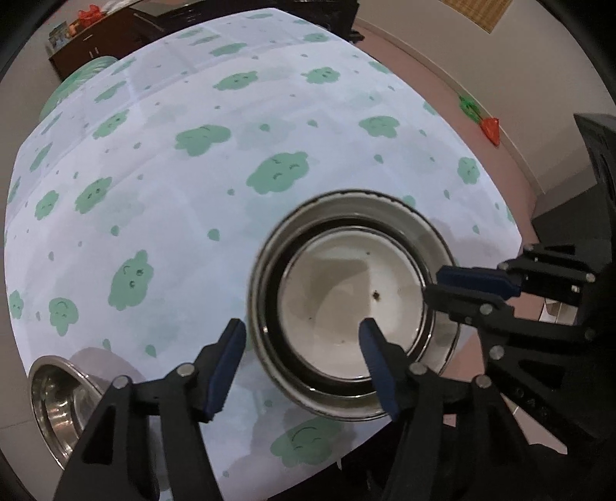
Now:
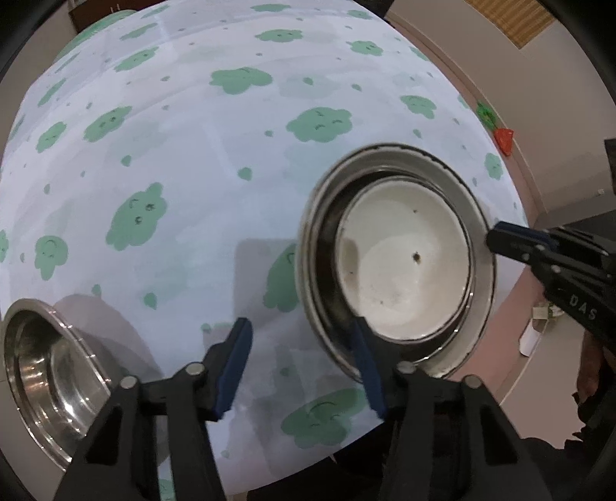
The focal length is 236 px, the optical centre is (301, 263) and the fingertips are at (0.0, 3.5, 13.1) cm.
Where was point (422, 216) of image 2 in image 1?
[376, 256]
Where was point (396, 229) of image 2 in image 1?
[351, 272]
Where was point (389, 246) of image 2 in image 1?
[346, 288]
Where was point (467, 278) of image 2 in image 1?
[420, 318]
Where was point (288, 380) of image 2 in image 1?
[272, 410]
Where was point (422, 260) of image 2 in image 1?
[382, 298]
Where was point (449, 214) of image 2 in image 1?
[398, 254]
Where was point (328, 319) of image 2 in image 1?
[284, 366]
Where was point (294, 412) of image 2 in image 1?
[280, 437]
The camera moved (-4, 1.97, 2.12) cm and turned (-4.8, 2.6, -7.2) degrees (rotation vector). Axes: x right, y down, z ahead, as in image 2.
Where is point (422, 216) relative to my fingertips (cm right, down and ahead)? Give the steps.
Match in image 1: (376, 256)
Lens distortion: too large to triangulate
Depth by eye ≈ 15.3 cm
Right of the camera ≈ 8.8 cm
Down from the camera ≈ -3.4 cm
From the fingertips = (right, down, depth) - fingertips = (8.8, -3.4, 15.3) - (0.0, 3.5, 13.1) = (8.8, -6.9, 2.2) cm
Is that point where the fingertips would close? no
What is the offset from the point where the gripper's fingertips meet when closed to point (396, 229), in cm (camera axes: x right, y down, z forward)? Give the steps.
Match in image 1: (351, 272)
Lens distortion: too large to triangulate
Depth by eye ≈ 15.4 cm
Right of the camera ≈ 6.6 cm
Down from the camera ≈ -2.4 cm
From the fingertips = (right, down, depth) - fingertips = (6.6, -2.4, 15.4) - (0.0, 3.5, 13.1) = (6.6, -5.9, 2.3) cm
Is that point where the fingertips would close? no
